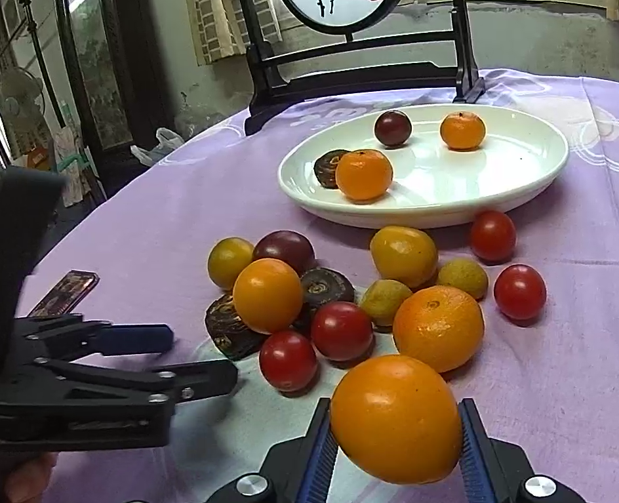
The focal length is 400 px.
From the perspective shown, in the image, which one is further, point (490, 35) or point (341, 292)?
point (490, 35)

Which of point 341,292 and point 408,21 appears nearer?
point 341,292

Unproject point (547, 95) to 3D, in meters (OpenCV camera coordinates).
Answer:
(0.306, -0.227, 0.453)

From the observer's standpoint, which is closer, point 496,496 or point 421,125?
point 496,496

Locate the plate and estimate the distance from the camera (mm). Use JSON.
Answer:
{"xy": [528, 190], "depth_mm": 235}

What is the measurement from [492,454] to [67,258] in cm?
53.3

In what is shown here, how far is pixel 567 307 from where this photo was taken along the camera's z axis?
0.189m

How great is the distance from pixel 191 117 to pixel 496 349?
1.745 meters

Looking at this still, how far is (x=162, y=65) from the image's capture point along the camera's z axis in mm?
1579

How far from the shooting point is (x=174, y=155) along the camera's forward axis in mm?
633

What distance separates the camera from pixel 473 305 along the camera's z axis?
0.176 meters

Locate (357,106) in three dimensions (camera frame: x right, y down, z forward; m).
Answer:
(0.064, -0.222, 0.588)

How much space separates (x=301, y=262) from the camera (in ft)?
0.839

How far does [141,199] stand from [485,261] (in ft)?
1.500

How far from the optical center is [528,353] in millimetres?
174

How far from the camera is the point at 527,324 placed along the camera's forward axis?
0.189 m

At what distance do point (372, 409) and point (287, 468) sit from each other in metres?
0.026

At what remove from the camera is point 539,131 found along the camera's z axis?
33.3 centimetres
